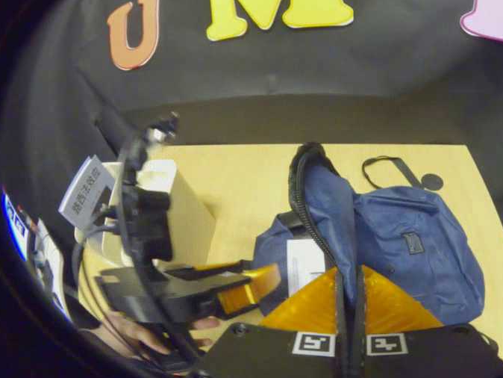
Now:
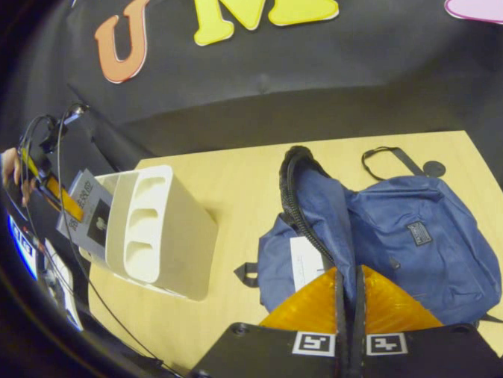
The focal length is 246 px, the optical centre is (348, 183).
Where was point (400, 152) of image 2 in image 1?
[400, 162]
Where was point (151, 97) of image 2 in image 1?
[159, 87]
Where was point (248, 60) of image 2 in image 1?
[259, 59]
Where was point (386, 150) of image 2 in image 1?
[387, 159]
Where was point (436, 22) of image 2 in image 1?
[450, 37]
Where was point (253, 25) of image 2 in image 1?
[266, 25]
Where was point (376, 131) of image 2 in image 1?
[379, 139]
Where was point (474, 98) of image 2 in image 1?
[478, 114]
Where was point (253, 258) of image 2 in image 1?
[249, 256]
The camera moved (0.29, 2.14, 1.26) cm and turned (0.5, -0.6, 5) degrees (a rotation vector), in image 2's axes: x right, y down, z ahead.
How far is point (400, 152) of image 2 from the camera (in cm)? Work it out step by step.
In image 1: (400, 162)
Lens distortion: too large to triangulate
Depth by eye ≈ 63.3 cm
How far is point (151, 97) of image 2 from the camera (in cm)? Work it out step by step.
In image 1: (159, 87)
Lens distortion: too large to triangulate
Depth by eye ≈ 52.1 cm
